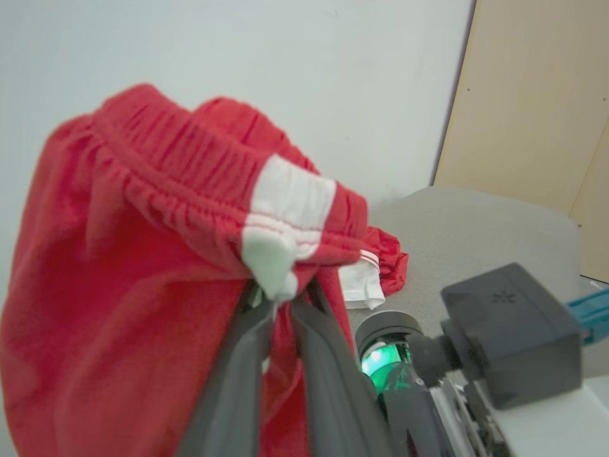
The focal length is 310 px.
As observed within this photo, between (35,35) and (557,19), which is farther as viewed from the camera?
(557,19)

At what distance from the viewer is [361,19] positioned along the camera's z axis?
2.777 ft

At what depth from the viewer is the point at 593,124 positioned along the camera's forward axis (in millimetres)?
1185

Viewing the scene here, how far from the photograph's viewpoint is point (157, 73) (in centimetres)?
48.8

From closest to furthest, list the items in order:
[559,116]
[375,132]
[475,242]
[475,242] → [375,132] → [559,116]

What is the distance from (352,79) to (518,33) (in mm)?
820

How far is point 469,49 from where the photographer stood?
1335mm

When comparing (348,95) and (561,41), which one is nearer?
(348,95)

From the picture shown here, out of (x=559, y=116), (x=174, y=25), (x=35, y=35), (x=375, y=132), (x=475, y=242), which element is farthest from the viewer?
(x=559, y=116)

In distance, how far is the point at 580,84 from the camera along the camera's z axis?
117.5cm

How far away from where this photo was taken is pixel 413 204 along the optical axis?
992 mm

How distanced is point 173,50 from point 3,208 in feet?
1.161

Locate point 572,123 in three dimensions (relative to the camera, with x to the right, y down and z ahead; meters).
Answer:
(0.996, -0.391, 1.219)

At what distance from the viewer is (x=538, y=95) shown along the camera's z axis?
4.107 feet

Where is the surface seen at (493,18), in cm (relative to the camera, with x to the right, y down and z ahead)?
(73.0, -81.4, 126.2)

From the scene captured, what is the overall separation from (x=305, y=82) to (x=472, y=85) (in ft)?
3.113

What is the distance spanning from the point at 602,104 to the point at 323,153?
3.483ft

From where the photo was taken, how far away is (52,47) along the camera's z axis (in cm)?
37.2

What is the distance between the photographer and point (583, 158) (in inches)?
48.34

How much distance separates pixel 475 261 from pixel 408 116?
74.9cm

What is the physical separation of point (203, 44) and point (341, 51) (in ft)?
1.377

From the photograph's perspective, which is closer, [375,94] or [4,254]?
[4,254]

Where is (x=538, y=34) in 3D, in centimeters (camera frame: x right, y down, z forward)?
(85.9, -71.5, 120.1)
